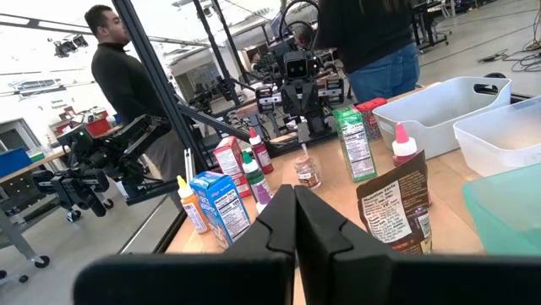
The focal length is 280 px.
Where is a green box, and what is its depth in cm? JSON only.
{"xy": [348, 118], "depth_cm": 45.2}
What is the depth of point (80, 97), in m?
4.189
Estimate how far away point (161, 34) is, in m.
3.904
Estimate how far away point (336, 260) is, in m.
0.057
